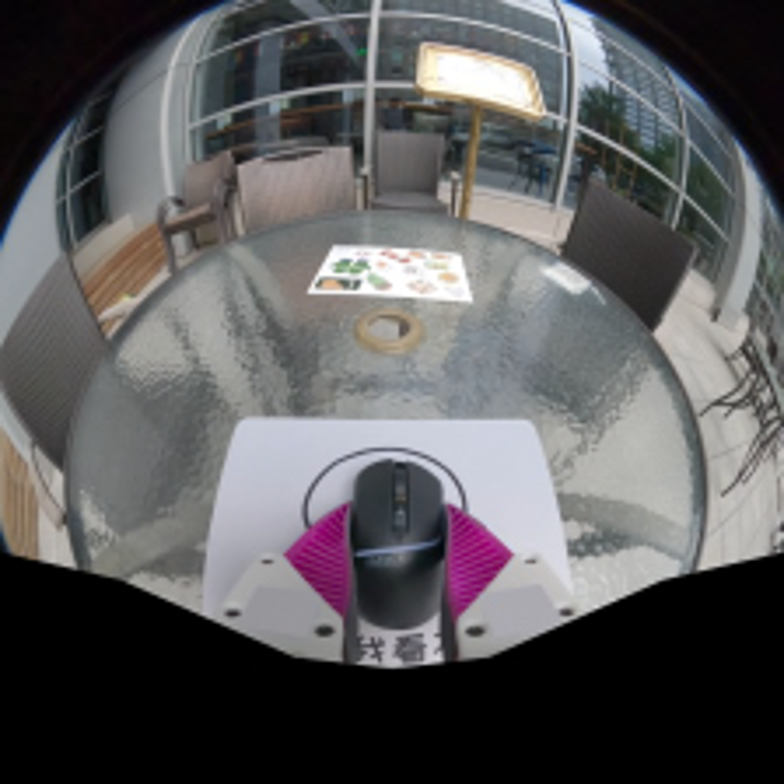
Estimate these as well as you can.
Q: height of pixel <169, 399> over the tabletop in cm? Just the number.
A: 0.0
